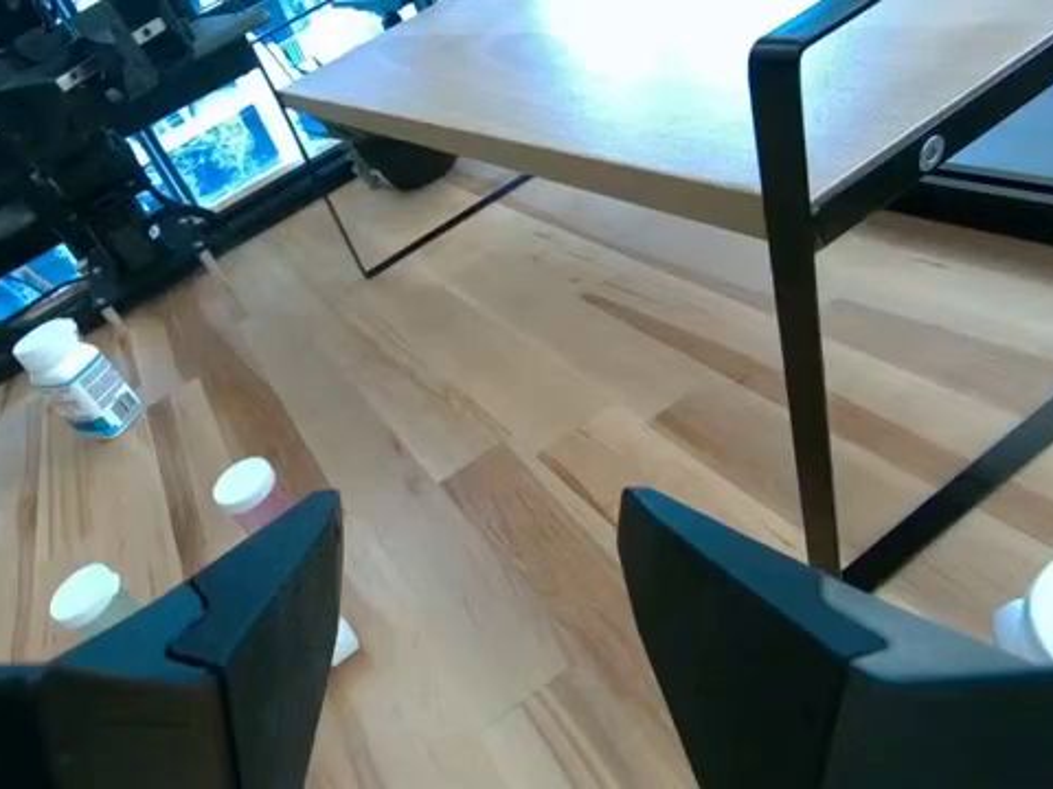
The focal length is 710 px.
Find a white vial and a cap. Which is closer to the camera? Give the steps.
White vial: at (75, 375), depth ≈ 47.1 cm
Cap: at (246, 481), depth ≈ 29.9 cm
Comparison: 29.9 < 47.1
Closer: cap
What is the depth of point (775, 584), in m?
0.072
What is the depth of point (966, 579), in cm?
22.2
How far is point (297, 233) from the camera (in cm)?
69.0
